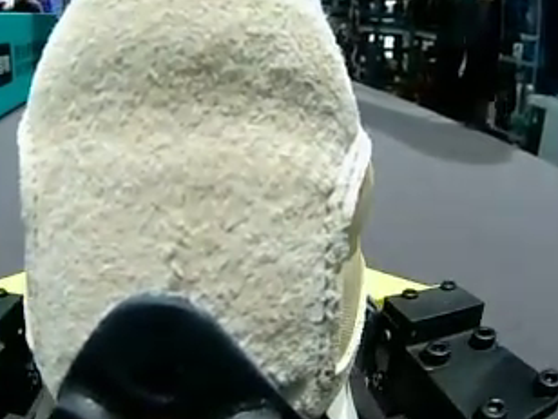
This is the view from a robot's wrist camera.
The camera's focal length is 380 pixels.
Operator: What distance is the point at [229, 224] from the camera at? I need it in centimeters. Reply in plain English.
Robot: Roughly 4.4 centimetres from the viewpoint.
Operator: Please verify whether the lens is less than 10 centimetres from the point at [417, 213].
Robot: no
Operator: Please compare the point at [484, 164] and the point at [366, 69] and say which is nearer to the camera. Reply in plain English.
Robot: The point at [484, 164], it seems.
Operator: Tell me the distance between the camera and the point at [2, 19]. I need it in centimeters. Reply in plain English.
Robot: It's 35.4 centimetres away.
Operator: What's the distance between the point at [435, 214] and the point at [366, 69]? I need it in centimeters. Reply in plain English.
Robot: 268.1 centimetres
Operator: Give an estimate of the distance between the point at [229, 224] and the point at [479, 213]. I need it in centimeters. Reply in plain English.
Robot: Around 24.9 centimetres.
